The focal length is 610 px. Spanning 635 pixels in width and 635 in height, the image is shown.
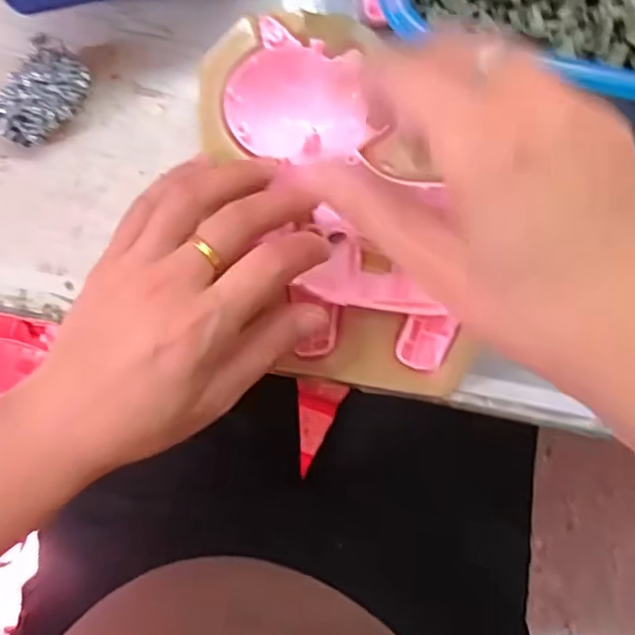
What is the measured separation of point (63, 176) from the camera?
0.323m

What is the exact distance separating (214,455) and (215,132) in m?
0.245

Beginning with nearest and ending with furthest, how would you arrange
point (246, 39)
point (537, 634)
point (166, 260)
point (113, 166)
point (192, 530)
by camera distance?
point (166, 260) < point (246, 39) < point (113, 166) < point (192, 530) < point (537, 634)

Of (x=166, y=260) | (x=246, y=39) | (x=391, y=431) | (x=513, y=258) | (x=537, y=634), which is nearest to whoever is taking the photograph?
(x=513, y=258)

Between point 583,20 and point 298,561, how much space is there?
376 mm

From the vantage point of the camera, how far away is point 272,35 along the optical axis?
277 mm

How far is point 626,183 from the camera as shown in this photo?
0.178 m

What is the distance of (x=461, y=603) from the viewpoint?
44.8 centimetres

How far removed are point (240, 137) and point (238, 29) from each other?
0.173 ft

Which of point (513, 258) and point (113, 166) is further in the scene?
point (113, 166)

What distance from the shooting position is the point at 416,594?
1.444 feet

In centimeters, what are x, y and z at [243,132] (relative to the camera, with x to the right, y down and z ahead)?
(-3.6, -8.9, 27.9)

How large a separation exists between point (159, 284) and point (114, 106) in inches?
5.47

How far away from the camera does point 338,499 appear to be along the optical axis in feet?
1.498

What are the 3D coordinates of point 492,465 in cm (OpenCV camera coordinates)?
(12.9, 10.6, 48.4)

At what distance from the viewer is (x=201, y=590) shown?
0.363m

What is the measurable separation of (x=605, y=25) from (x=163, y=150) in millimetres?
239

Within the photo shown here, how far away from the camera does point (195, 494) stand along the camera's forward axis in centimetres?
43.4

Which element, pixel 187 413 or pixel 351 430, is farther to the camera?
pixel 351 430

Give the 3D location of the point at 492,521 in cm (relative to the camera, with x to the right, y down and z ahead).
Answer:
(12.7, 14.4, 48.3)

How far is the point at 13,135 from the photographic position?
0.305 meters

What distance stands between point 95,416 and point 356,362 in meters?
0.122

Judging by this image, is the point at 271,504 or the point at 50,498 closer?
the point at 50,498
